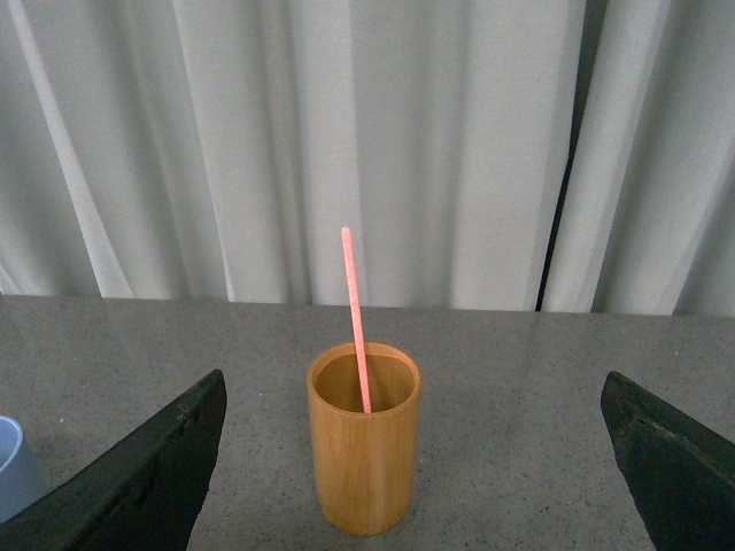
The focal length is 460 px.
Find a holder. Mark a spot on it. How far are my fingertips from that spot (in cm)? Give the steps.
Where the fingertips would meet: at (404, 383), depth ≈ 10.0 cm
Holder: at (362, 442), depth ≈ 30.2 cm
Ahead = object depth - fingertip depth = 30.2 - 10.0 = 20.2 cm
Right of the fingertips ≈ -1.2 cm
Down from the fingertips ≈ 8.4 cm
Total distance = √(ahead² + right² + down²) = √(20.2² + (-1.2)² + 8.4²) = 21.9 cm
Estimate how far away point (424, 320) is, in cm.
62.1
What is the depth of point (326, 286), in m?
0.653
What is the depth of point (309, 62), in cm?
50.3
